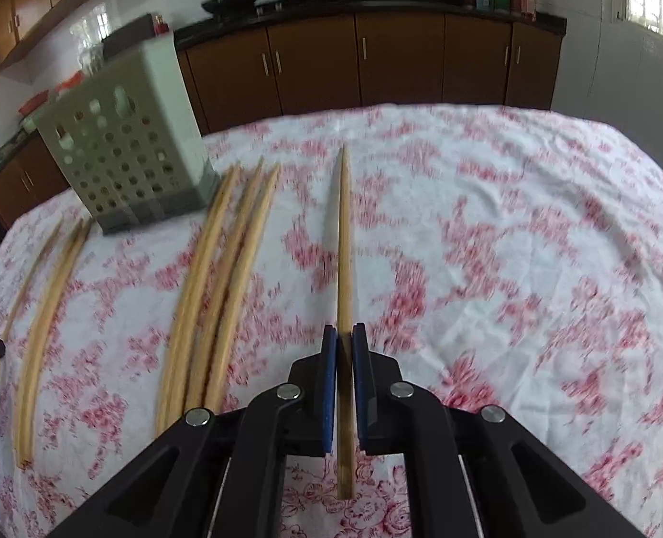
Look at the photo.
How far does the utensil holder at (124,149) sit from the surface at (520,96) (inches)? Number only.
69.1
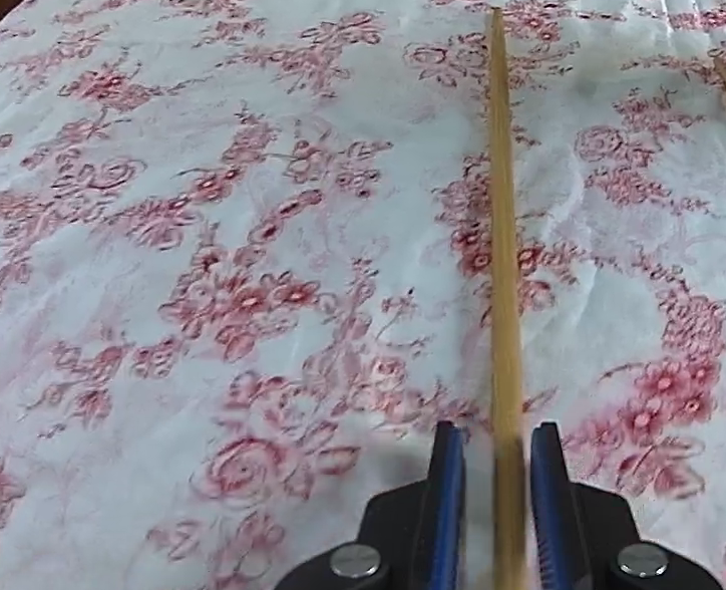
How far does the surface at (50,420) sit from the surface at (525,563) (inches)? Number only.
4.8
